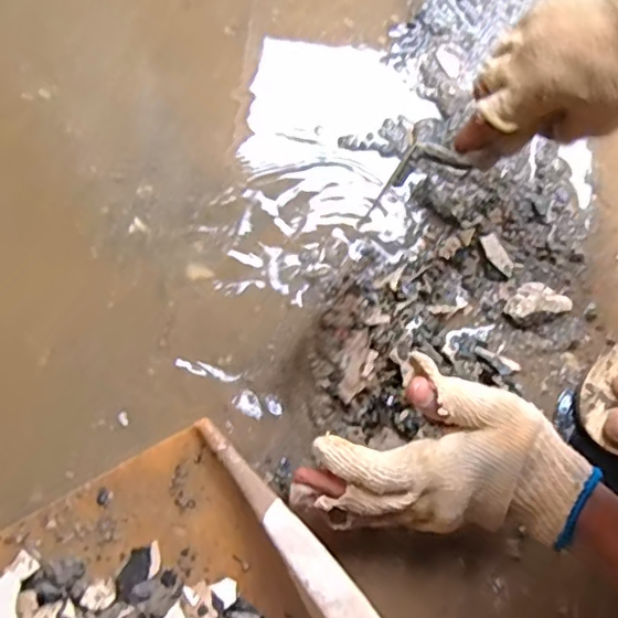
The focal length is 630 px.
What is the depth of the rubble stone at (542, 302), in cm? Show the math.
Opposite edges: (502, 309), (572, 301)
Physical size ≈ 5.3 cm
Size in the image = √((572 - 502)² + (309 - 301)²) = 70 px
Distance from the camera = focal length × physical size / size in the image = 630 × 5.3 / 70 = 47.7 cm
